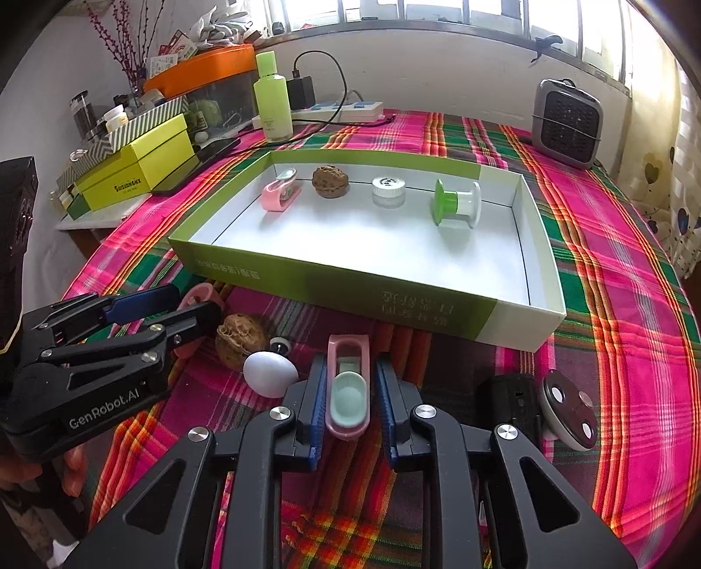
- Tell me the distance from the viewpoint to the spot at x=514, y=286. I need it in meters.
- 0.147 meters
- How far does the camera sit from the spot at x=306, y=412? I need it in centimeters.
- 7.9 centimeters
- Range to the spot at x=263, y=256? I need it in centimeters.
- 13.2 centimeters
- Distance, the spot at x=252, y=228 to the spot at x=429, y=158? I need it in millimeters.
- 159 millimeters
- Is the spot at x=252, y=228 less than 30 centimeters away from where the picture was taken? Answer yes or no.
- yes
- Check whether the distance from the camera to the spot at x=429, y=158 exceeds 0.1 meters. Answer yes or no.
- yes
